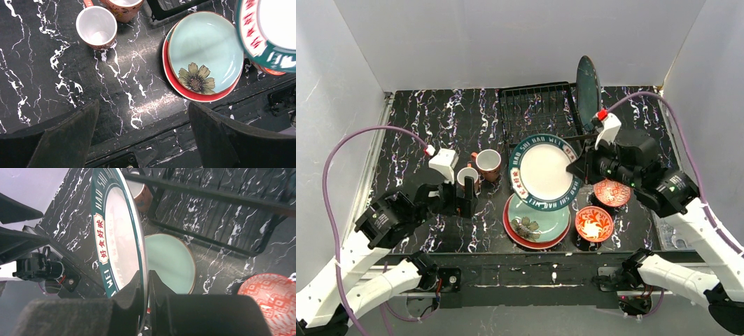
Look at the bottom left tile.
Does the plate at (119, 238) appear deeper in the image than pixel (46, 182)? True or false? false
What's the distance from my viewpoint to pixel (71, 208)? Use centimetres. Roughly 60.9 centimetres.
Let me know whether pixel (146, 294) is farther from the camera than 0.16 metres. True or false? false
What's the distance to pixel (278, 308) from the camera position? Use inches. Roughly 12.5 inches from the viewpoint.
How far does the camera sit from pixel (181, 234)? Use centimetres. The camera is 43.3 centimetres from pixel (181, 234).
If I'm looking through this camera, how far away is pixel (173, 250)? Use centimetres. Around 40.9 centimetres.
